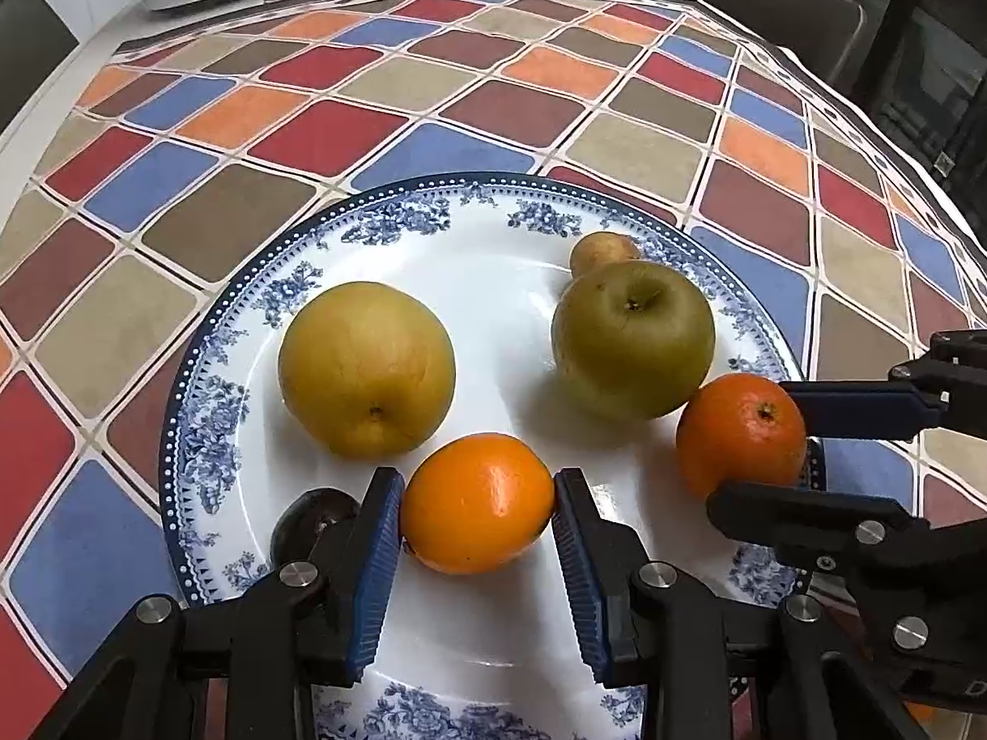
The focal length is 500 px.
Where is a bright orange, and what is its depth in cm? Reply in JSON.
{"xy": [478, 503], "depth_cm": 10.6}
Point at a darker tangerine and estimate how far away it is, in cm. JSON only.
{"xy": [741, 446], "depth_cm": 11.7}
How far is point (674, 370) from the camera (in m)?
0.126
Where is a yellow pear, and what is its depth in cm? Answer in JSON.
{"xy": [367, 369], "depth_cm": 11.7}
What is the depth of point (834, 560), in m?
0.083
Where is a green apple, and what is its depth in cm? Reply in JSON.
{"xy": [634, 338], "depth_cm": 12.6}
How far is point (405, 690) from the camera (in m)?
0.104
